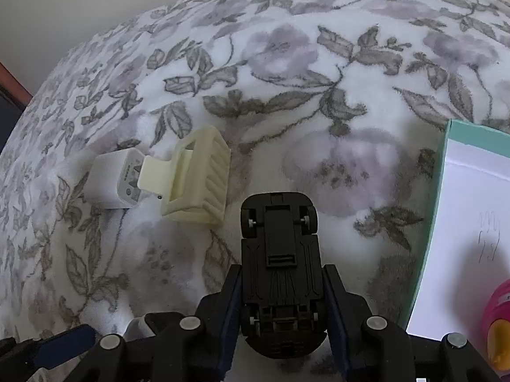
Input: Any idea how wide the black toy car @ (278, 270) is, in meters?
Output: approximately 0.032 m
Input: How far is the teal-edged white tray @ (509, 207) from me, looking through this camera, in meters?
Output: approximately 0.110 m
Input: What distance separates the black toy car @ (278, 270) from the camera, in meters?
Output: approximately 0.107 m
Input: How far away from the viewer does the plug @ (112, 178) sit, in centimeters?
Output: approximately 16.1 cm
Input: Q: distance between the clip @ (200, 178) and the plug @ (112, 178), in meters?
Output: approximately 0.079 m
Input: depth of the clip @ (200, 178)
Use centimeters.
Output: approximately 13.5 cm
